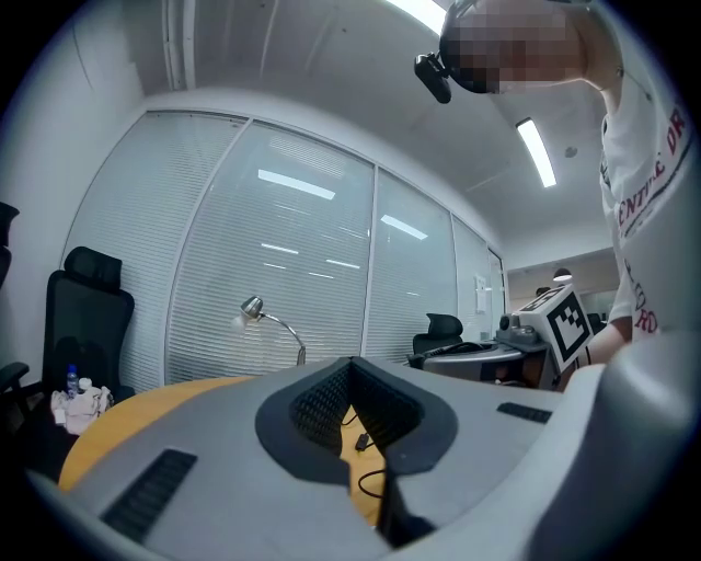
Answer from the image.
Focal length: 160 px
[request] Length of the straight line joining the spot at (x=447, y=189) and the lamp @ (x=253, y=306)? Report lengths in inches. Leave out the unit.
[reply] 96.1
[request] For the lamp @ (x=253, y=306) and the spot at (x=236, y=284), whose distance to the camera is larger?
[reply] spot at (x=236, y=284)
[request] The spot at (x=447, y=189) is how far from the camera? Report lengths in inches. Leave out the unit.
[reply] 72.1
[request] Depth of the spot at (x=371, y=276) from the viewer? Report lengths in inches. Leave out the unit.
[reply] 42.3
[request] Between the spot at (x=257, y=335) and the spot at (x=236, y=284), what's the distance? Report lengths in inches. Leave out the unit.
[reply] 11.0
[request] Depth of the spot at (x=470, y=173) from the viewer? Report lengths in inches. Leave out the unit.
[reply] 79.6
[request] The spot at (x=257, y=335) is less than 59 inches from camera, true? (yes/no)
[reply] yes
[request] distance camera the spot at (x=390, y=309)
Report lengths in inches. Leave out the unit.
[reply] 43.5
